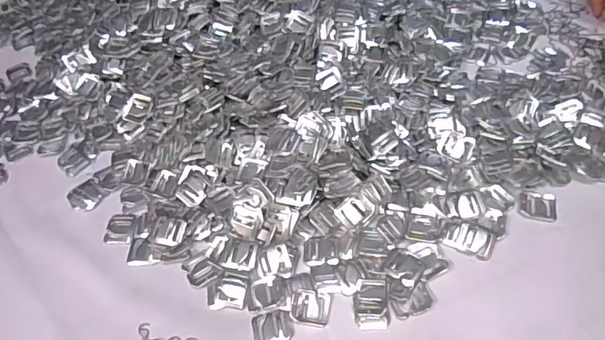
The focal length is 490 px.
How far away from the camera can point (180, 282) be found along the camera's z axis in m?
0.469

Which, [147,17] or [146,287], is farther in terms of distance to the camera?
[147,17]

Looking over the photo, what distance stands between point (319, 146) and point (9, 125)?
39.6cm

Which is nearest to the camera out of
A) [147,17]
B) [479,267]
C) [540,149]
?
[479,267]

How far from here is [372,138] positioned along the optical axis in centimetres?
51.0

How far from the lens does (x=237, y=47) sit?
57.7 cm

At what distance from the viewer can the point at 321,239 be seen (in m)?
0.479

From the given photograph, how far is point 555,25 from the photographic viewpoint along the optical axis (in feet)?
2.079

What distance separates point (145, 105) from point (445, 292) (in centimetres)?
38.6

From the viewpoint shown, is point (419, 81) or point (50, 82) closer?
point (419, 81)

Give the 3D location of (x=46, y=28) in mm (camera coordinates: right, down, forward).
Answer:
(-368, -204, 707)

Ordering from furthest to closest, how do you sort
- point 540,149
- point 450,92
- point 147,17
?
point 147,17
point 450,92
point 540,149

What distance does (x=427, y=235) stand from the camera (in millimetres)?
467

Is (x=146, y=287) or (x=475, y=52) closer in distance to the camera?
(x=146, y=287)

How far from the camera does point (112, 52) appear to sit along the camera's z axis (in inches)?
24.48

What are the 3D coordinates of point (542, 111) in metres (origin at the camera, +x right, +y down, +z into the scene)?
(0.261, -0.064, 0.530)

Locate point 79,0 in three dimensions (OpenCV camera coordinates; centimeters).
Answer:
(-32.3, -24.6, 71.3)

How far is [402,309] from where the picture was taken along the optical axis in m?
0.434

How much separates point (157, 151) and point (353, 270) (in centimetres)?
25.8

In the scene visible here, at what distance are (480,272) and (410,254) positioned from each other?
65mm

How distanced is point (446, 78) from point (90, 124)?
43.2 cm

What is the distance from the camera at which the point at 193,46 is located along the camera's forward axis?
57.6 centimetres

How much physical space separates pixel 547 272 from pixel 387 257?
144 mm
